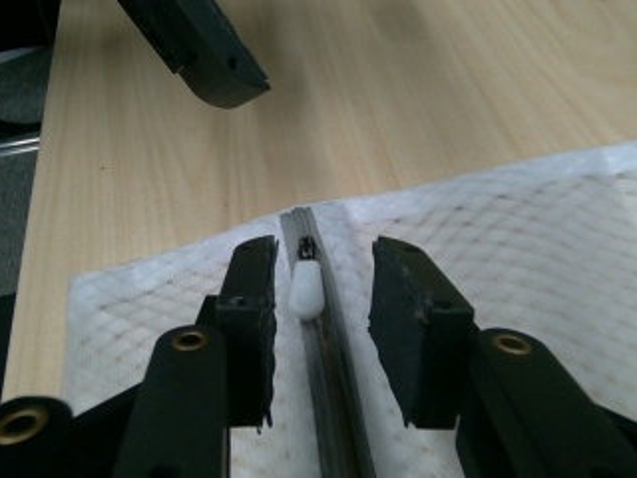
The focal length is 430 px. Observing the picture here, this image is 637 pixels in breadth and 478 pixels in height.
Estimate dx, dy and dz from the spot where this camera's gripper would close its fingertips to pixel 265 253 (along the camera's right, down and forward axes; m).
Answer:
(-0.010, -0.003, -0.023)

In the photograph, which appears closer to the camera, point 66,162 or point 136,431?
point 136,431

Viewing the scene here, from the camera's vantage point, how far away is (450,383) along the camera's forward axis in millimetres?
71

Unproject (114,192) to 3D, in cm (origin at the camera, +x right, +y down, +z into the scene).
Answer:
(-8.2, -1.9, 16.8)

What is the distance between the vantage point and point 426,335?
6.9 cm

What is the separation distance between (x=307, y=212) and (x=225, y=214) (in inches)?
1.22

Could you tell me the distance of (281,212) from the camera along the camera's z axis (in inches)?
6.27

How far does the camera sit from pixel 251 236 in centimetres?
15.5

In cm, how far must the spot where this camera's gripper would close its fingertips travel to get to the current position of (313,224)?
4.5

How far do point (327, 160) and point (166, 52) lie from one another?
75 millimetres

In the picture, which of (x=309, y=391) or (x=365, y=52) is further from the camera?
(x=365, y=52)

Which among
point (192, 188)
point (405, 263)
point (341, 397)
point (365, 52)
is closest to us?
point (405, 263)

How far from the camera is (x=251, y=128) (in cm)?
18.3

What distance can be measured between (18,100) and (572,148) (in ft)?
4.394

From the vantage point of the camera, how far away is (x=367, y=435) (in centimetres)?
12.1

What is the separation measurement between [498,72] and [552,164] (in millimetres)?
54

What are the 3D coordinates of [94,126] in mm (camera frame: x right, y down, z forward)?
(-101, -51, 186)

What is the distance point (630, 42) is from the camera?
19.7 centimetres

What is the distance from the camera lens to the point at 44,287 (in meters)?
0.149

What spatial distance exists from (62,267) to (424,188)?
0.137m

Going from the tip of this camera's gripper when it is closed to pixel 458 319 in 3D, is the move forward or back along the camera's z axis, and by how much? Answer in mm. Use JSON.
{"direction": "back", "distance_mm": 45}

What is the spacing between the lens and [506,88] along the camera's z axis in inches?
7.37

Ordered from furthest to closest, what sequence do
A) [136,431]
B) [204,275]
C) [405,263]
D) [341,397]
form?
[204,275] → [341,397] → [405,263] → [136,431]

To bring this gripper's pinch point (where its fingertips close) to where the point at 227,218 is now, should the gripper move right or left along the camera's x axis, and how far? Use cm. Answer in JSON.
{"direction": "left", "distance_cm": 3.3}

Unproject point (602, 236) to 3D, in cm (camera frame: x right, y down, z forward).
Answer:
(9.1, -0.1, 14.7)

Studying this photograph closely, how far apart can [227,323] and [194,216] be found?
9.9 centimetres

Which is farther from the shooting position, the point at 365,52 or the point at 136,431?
the point at 365,52
